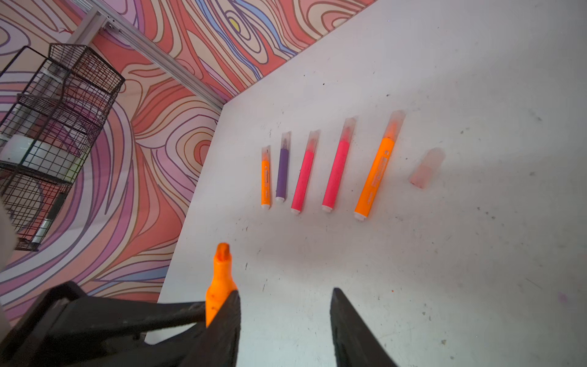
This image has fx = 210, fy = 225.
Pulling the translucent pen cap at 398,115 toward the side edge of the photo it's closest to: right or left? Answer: right
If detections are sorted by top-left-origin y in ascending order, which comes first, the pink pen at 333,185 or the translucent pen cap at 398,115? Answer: the translucent pen cap
